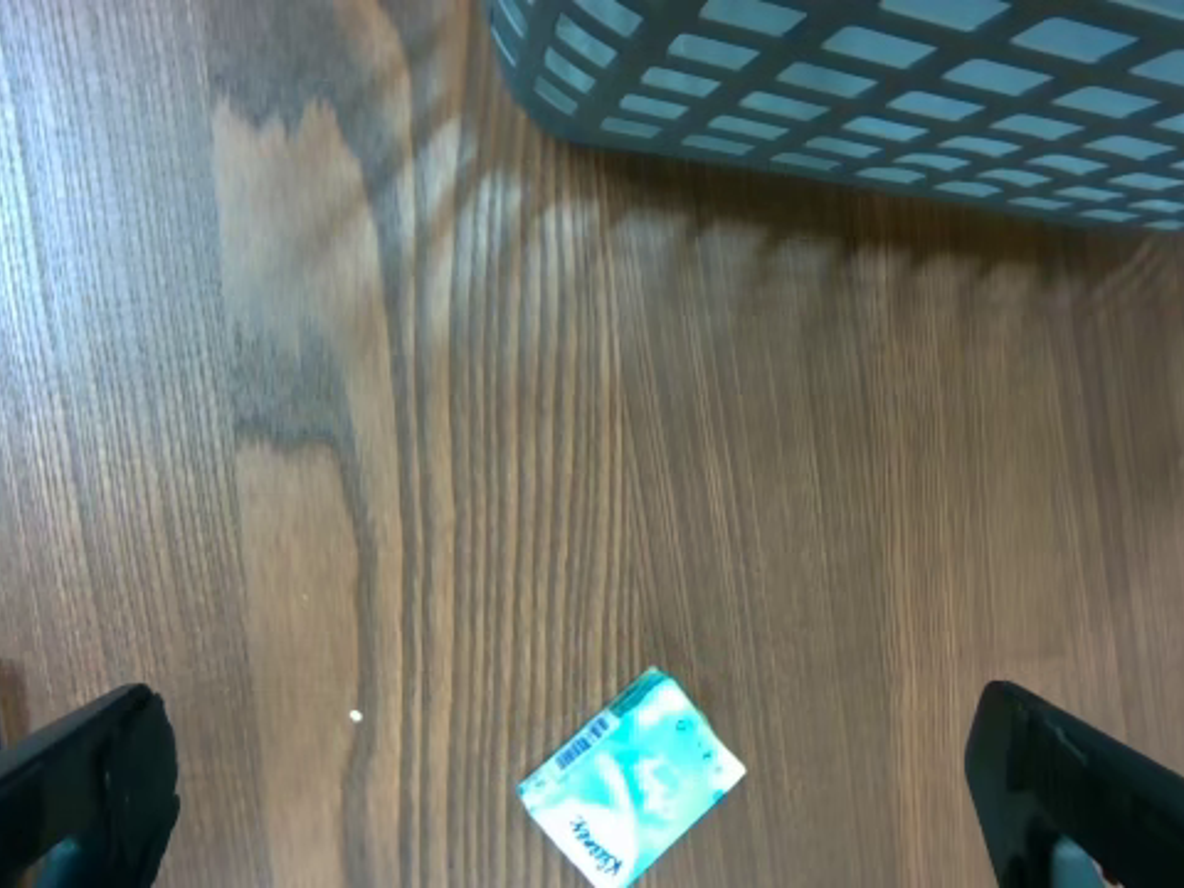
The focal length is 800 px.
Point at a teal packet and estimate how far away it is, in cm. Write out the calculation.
Location: (645, 768)
Edge pixels: (584, 729), (680, 835)
Size in pixels = √((680 − 584)² + (835 − 729)²) = 143 px
True size ≈ 5.5 cm
Distance from the camera = focal length × true size / size in pixels = 800 × 5.5 / 143 = 30.8 cm
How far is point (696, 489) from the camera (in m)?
0.34
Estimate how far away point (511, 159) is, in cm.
32.3
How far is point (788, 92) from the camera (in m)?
0.23
